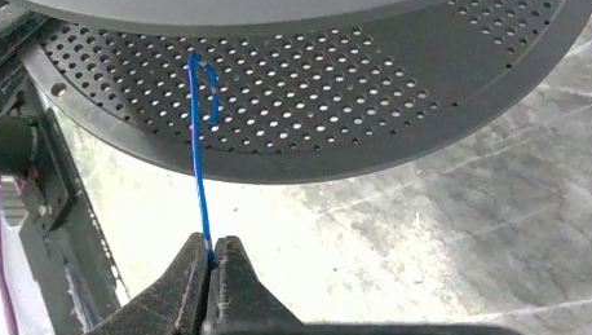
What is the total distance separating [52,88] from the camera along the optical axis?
0.538 ft

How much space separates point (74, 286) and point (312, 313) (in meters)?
0.274

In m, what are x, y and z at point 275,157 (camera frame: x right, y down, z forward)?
(-0.006, -0.003, 0.148)

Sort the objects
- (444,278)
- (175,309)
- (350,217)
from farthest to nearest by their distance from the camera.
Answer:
(350,217) > (444,278) > (175,309)

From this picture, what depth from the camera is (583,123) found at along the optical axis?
0.851 ft

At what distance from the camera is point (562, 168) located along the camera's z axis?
26.3 centimetres

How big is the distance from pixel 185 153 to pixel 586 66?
19.6 cm

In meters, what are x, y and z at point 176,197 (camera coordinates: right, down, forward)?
(-0.094, 0.023, 0.430)

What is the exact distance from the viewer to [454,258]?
0.952 ft

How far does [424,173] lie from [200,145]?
7.04 inches

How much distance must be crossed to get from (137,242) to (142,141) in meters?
0.325

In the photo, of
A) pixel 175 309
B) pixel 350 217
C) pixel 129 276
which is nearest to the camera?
pixel 175 309

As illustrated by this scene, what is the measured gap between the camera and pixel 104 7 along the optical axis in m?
0.091

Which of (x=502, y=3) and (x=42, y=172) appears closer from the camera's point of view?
(x=502, y=3)

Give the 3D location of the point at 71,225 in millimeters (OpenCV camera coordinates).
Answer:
(-218, 56, 523)

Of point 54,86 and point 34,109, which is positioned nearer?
point 54,86

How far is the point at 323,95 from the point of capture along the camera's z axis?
6.12 inches

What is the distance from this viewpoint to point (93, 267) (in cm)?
49.5

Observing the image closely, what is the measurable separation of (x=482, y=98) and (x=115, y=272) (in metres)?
0.399

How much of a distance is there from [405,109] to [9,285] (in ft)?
1.923

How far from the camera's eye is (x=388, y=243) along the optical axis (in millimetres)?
313

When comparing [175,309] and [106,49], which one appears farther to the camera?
[106,49]

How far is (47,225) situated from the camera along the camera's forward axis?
540 mm
